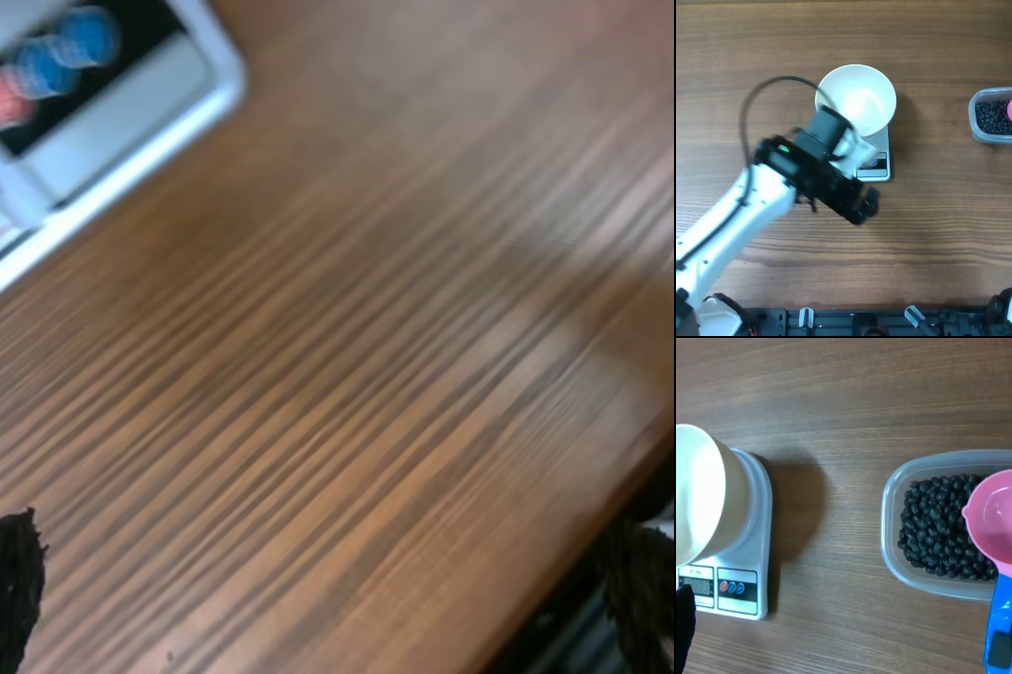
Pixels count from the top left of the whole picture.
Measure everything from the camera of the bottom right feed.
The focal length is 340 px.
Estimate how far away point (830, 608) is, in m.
0.40
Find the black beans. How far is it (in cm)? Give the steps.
Location: (931, 533)
Edge pixels: (935, 476), (949, 577)
Apparent span = √((949 - 935)² + (577 - 476)²) = 102 px
Real span ≈ 9.1 cm
Depth = focal length · real span / apparent span = 340 · 9.1 / 102 = 30.3 cm
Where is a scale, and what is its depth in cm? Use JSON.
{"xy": [743, 585], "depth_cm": 42.4}
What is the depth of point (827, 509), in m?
0.41
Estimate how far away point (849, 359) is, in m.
0.43
